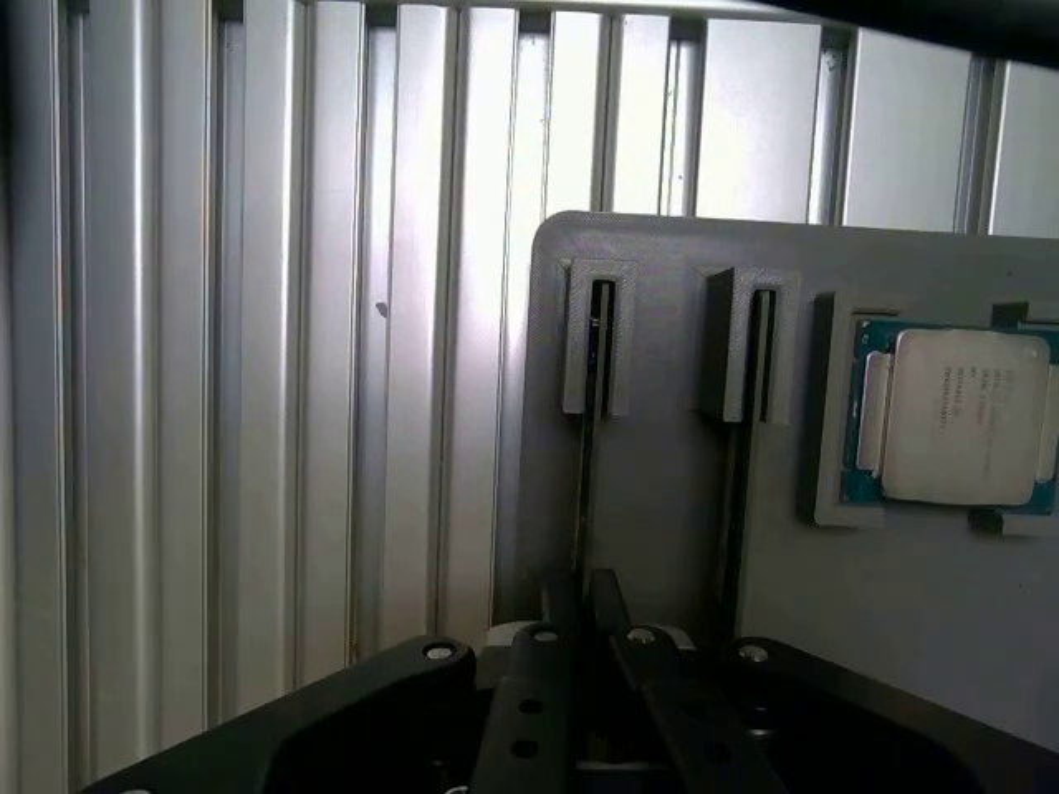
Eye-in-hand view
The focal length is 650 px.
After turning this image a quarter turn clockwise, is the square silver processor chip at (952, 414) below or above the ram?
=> below
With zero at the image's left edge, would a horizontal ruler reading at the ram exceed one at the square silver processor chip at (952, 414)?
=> no
